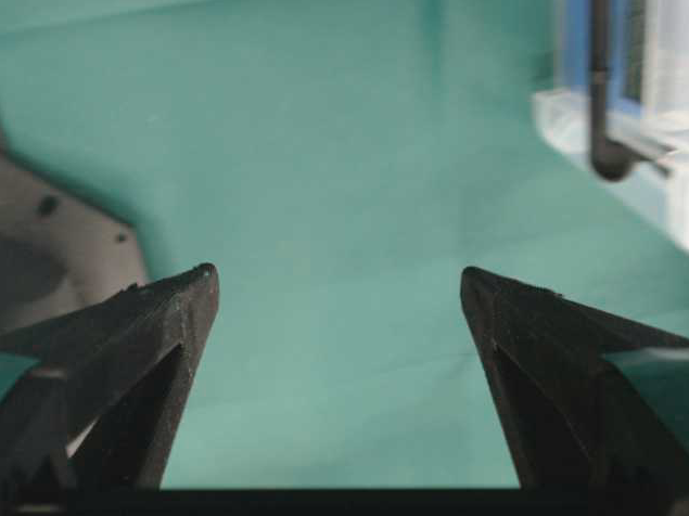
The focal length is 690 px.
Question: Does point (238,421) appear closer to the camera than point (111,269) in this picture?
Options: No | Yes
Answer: No

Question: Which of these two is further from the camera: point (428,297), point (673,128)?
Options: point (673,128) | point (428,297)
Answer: point (428,297)

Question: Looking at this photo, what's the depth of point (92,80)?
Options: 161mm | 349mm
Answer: 349mm

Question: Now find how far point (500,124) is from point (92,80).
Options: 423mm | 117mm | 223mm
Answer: 223mm

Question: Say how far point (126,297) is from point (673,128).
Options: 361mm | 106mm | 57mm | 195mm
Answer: 195mm

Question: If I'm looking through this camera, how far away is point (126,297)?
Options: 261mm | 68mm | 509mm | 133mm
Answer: 133mm

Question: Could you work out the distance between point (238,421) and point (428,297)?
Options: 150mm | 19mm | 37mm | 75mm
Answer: 150mm

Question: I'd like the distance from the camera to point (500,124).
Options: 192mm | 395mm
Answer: 395mm

